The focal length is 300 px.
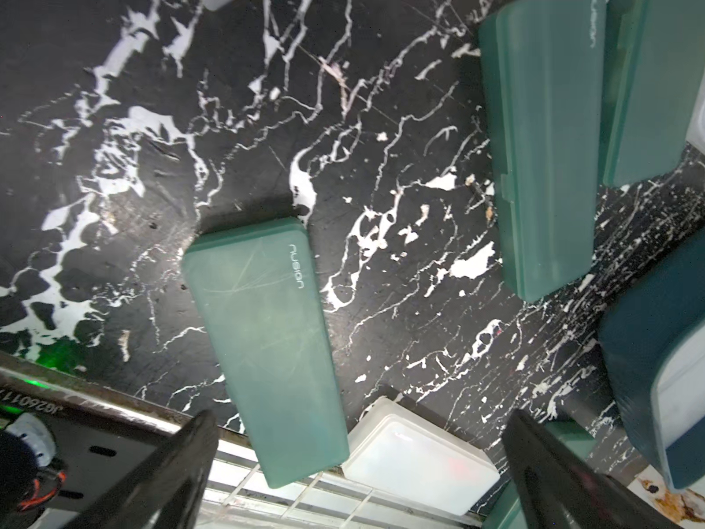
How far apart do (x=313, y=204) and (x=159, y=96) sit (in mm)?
92

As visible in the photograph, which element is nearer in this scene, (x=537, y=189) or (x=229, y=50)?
(x=229, y=50)

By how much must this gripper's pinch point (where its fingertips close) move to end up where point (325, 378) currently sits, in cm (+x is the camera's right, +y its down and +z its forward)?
(-2.2, 2.6, 11.3)

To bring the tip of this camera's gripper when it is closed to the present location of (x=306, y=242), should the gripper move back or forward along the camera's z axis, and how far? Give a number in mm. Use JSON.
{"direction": "forward", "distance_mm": 73}

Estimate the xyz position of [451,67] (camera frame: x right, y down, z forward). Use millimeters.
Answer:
(62, -114, 178)

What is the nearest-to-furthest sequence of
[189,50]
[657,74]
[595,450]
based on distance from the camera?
[189,50] → [657,74] → [595,450]

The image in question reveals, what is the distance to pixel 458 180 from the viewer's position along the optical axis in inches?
8.21

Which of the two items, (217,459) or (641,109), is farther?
(217,459)

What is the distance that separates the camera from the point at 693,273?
0.267 metres

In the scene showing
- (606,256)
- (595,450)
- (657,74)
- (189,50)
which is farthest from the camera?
(595,450)

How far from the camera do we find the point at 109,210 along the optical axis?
160mm

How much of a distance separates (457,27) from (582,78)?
84 millimetres

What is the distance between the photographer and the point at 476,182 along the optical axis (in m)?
0.213

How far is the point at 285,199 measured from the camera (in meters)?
0.182

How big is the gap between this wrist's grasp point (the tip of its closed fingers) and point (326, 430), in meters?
0.153

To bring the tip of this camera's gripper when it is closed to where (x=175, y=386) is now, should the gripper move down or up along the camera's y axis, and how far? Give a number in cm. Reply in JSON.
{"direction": "down", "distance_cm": 3.0}

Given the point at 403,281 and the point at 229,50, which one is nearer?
the point at 229,50

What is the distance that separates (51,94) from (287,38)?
0.365 feet

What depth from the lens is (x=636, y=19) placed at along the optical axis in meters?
0.177

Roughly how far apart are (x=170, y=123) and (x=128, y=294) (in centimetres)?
9.6

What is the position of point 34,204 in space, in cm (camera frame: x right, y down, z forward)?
(-15.8, -2.8, 15.2)

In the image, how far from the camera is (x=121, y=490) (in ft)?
0.227

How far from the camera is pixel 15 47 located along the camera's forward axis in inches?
5.10

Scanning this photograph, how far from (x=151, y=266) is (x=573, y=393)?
1.508 feet

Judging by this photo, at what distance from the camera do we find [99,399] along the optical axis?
0.199 m

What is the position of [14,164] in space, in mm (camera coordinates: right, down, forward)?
(-159, -44, 144)

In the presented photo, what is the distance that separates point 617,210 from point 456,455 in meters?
0.270
